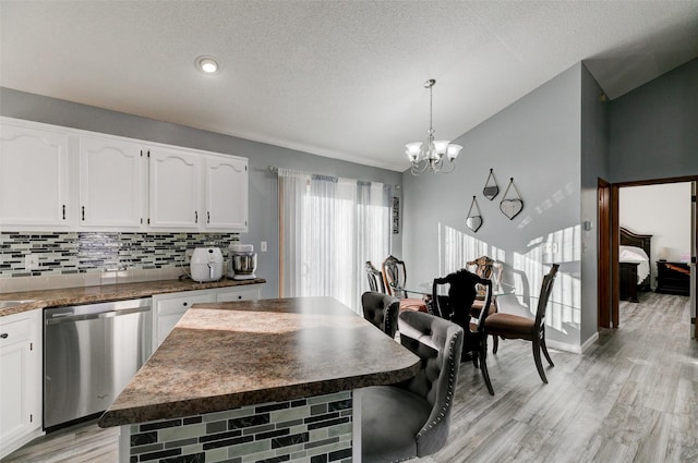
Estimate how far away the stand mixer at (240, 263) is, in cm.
317.2
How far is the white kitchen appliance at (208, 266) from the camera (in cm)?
295.9
